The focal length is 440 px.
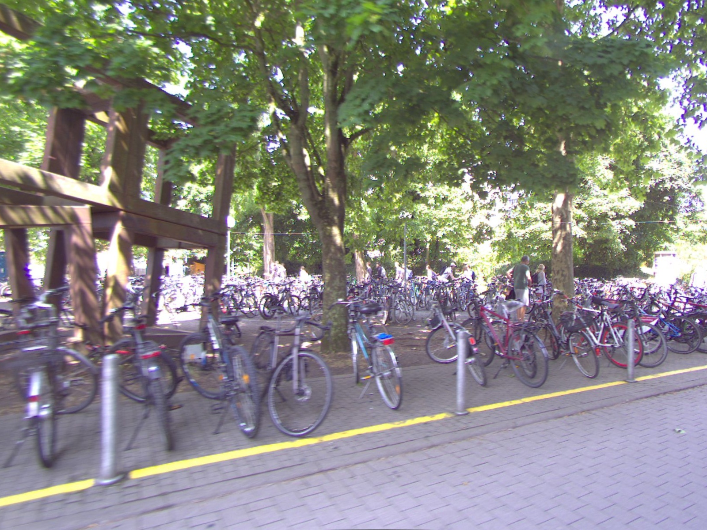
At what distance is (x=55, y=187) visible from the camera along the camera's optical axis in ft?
21.4

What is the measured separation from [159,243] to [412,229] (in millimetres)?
17093

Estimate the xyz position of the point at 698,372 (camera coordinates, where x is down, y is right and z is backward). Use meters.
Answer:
(1.50, 5.04, -6.02)

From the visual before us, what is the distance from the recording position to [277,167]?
1164cm

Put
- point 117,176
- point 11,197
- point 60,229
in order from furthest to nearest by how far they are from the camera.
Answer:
point 11,197 > point 117,176 > point 60,229

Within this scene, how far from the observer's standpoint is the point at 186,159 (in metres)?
4.92

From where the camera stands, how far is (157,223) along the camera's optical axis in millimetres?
7910

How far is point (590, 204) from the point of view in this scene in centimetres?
2127

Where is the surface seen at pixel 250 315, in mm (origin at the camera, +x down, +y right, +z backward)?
(1515, -3203, -13848)

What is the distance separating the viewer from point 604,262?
2950cm

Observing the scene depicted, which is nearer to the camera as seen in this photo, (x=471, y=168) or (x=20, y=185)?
(x=20, y=185)

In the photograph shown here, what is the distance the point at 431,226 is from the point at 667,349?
18.8 meters

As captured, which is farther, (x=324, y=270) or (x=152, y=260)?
(x=152, y=260)

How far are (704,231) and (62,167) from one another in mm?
44757

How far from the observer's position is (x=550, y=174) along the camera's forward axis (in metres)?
4.78

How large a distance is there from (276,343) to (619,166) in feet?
27.3

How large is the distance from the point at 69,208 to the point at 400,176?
5.05m

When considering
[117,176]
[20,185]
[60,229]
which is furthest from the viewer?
[117,176]

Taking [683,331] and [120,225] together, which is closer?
[120,225]

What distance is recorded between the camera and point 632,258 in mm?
27067

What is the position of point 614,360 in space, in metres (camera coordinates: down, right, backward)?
(1.50, 4.26, -6.80)

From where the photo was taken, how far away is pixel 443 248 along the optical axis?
3326 centimetres

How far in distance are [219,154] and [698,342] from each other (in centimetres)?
991
